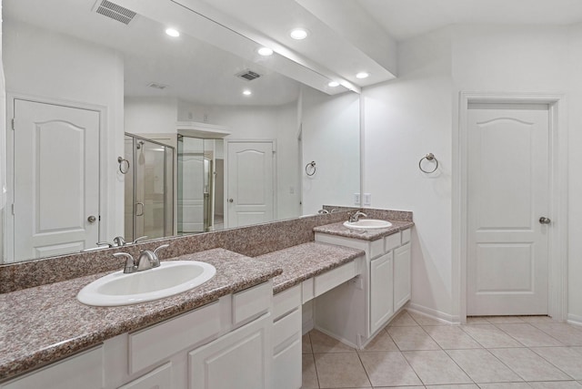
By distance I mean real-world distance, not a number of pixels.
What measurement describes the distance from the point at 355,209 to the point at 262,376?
1.96 m

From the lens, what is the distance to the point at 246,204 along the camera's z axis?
194 centimetres

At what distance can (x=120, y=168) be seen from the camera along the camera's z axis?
1353 millimetres

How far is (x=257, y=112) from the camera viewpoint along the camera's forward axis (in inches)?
78.5

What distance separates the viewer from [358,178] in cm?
296

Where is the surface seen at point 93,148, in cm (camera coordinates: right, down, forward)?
(-91, -21, 127)

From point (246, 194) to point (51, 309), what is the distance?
1.21 metres

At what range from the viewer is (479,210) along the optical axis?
256 centimetres

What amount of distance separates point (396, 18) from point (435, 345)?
2.68 metres

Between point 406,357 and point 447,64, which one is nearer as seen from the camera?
point 406,357

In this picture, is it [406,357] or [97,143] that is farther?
[406,357]

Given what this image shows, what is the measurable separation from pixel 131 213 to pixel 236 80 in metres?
1.09

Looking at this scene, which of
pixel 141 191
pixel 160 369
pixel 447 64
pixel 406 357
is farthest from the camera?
pixel 447 64

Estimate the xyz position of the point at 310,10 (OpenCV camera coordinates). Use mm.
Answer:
(119, -1116, 1684)

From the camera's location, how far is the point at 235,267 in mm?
1304

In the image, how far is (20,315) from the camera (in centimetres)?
87

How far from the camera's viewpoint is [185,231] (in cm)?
161

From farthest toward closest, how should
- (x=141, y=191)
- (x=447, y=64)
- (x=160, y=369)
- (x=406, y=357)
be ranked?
(x=447, y=64) > (x=406, y=357) > (x=141, y=191) > (x=160, y=369)

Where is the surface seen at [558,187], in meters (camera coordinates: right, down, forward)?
(2.35, -0.06, 2.43)

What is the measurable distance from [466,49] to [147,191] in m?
2.81

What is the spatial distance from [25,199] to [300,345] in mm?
1491

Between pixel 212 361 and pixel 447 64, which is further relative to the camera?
pixel 447 64

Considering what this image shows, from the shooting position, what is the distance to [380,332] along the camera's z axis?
2324mm
